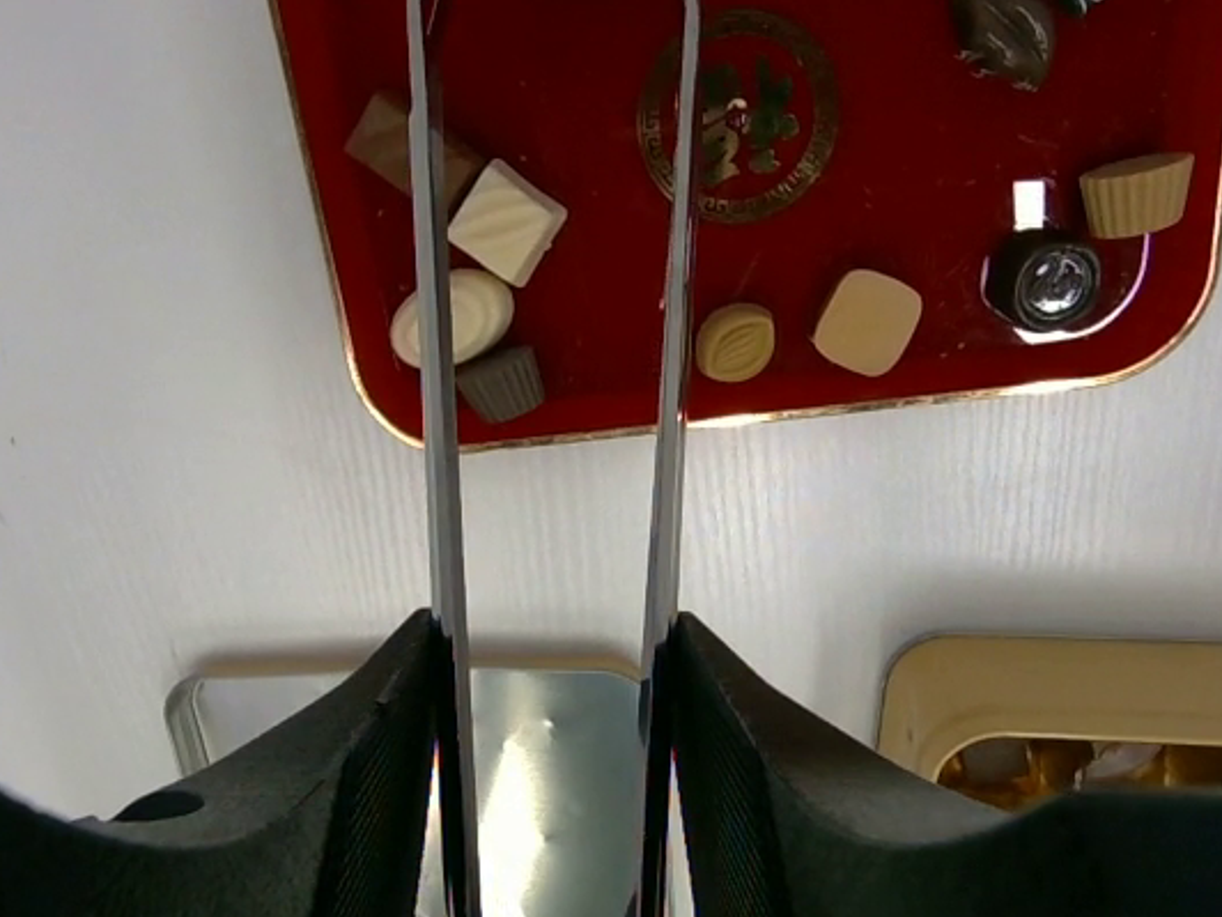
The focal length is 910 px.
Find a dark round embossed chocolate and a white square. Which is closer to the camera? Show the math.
Dark round embossed chocolate: pixel (1002, 24), depth ≈ 22.6 cm
White square: pixel (508, 221), depth ≈ 25.0 cm
Comparison: 22.6 < 25.0
Closer to the camera: dark round embossed chocolate
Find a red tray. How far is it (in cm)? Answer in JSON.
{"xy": [550, 49], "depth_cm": 24.7}
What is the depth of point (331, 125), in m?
0.251
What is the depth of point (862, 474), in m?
0.284
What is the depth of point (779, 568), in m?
0.299
